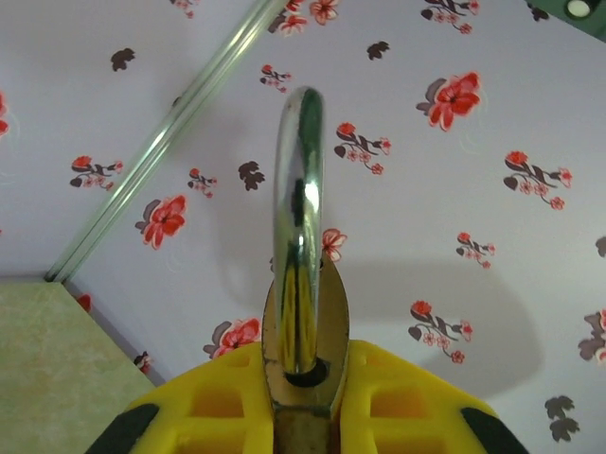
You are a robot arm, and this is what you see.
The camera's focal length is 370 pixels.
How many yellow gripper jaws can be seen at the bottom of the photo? There are two yellow gripper jaws.
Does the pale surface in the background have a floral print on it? Yes, it does
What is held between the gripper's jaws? A padlock
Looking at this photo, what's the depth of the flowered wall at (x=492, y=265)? I'd say 610 millimetres.
